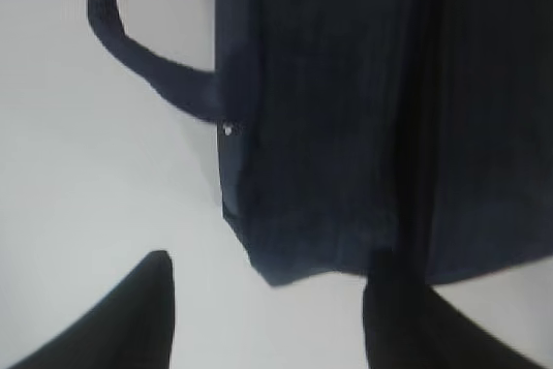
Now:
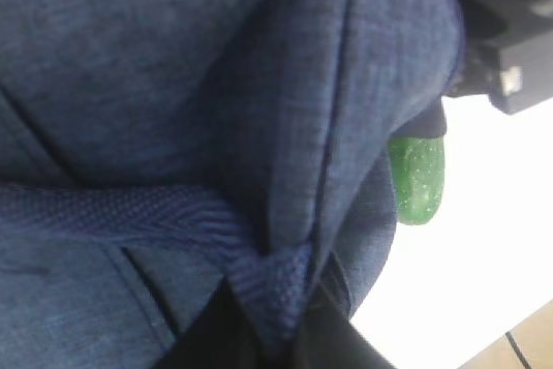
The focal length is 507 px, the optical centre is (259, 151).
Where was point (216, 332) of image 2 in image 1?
on the gripper
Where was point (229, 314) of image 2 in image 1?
on the gripper
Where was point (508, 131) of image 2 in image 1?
out of view
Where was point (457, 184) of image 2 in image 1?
out of view
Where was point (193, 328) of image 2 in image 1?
on the gripper
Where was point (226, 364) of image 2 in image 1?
on the gripper
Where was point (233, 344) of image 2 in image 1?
on the gripper
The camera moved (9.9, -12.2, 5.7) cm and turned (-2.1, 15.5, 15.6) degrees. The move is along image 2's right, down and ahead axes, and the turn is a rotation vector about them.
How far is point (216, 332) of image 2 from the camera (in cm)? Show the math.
In image 1: it moves with the camera, so can't triangulate
Depth ≈ 8.2 cm
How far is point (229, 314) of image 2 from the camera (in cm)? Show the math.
In image 1: it moves with the camera, so can't triangulate
Depth ≈ 8.8 cm
